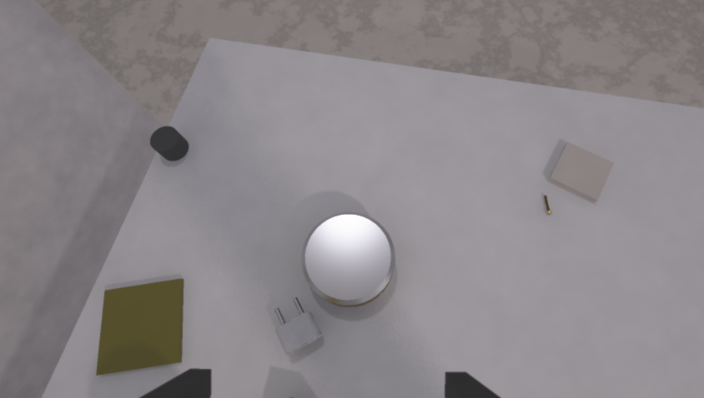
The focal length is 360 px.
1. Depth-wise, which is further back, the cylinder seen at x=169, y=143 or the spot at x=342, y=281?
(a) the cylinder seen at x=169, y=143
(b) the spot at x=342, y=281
a
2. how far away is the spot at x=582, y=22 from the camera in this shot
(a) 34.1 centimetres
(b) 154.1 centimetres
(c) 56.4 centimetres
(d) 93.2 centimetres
b
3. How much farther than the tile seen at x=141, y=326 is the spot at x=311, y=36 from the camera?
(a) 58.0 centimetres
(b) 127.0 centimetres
b
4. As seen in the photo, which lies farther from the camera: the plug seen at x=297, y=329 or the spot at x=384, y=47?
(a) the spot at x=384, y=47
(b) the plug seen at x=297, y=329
a
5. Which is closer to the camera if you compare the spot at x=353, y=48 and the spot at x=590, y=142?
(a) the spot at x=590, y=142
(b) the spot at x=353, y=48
a
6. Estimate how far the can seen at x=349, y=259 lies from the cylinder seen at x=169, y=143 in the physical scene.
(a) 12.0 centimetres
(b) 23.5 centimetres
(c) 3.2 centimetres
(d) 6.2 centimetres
b
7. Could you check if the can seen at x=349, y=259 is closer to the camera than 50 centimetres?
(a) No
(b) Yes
b
